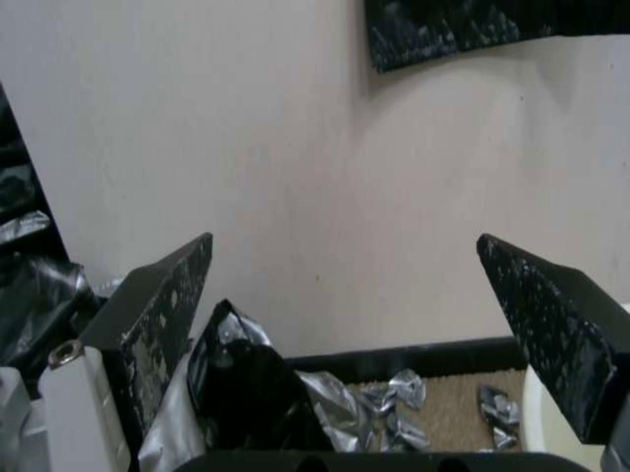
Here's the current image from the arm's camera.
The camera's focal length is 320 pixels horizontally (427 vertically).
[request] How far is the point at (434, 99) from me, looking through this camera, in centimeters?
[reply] The depth is 40 centimeters.
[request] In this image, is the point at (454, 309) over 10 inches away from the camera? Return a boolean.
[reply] True
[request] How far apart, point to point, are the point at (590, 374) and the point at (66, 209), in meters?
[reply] Around 0.56 meters, point to point.
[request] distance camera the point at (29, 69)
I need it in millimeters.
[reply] 388 millimeters, roughly.
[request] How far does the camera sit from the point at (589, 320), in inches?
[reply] Looks like 3 inches.
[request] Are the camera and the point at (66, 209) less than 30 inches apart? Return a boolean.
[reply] True
